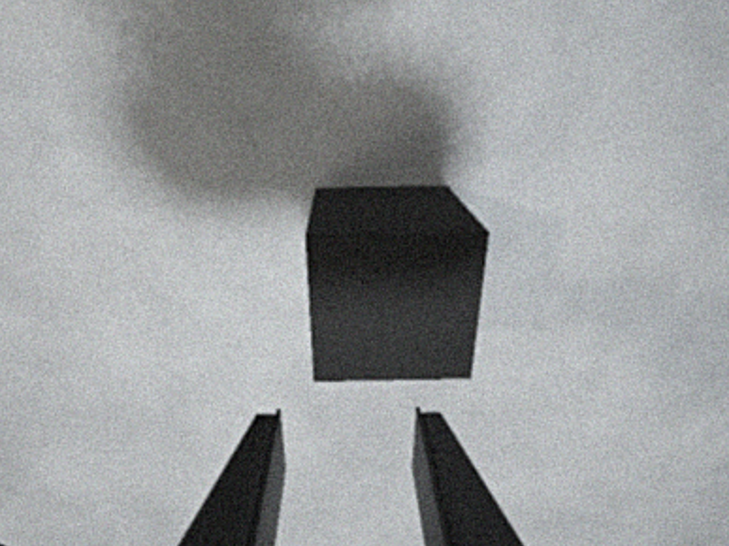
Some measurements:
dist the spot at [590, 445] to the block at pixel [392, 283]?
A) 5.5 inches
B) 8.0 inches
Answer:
B
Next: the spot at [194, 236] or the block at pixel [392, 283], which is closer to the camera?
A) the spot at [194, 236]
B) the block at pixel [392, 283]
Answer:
B
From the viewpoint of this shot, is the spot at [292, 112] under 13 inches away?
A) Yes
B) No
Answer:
A
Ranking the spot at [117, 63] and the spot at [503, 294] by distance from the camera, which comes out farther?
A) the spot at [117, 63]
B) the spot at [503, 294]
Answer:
B
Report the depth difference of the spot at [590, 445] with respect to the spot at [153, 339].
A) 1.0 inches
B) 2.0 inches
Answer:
B
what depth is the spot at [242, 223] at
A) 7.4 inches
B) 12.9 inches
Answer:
A
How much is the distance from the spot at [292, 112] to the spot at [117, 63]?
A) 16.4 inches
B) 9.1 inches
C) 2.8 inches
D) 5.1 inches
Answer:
C
